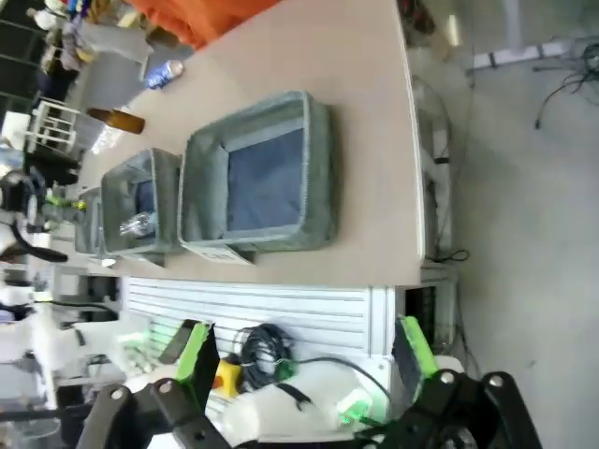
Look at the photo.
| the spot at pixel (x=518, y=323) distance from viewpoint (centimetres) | 102.9 |
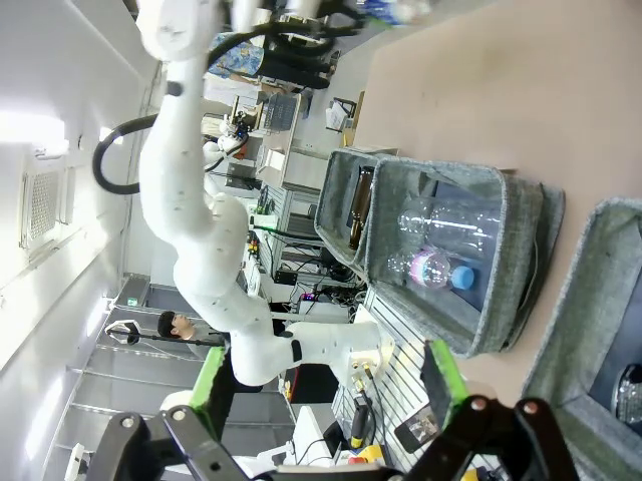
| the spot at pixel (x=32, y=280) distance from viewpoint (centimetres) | 216.5 |
